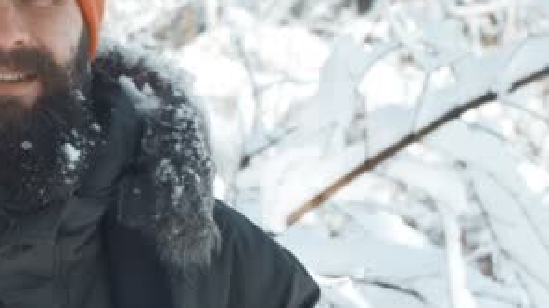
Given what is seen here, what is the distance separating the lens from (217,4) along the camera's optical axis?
14.8ft

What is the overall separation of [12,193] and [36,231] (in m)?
0.09

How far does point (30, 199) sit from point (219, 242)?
301 millimetres

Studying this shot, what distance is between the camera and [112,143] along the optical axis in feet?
5.48

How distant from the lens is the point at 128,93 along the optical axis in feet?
5.83

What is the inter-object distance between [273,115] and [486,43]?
132 inches

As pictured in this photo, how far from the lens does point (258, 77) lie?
14.7ft

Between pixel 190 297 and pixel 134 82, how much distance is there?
36cm

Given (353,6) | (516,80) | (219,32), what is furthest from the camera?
(353,6)

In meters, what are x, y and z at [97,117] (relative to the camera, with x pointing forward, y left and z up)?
(1.78, 0.26, 0.05)

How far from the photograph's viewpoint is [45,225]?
1.52m

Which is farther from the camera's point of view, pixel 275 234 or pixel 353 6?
pixel 353 6

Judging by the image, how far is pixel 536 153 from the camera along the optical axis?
387 cm

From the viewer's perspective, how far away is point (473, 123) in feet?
10.3

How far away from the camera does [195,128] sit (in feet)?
5.70

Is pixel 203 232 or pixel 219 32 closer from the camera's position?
pixel 203 232

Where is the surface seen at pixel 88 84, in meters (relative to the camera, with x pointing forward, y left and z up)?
(1.80, 0.27, 0.10)

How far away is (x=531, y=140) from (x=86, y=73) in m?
2.59

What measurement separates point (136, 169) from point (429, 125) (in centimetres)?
127

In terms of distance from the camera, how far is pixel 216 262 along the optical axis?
5.66ft

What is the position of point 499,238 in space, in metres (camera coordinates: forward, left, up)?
(2.97, -0.53, -0.20)

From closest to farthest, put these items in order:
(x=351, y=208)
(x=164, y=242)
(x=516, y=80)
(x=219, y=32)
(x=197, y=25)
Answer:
(x=164, y=242) → (x=516, y=80) → (x=351, y=208) → (x=219, y=32) → (x=197, y=25)

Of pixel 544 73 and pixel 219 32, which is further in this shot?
pixel 219 32
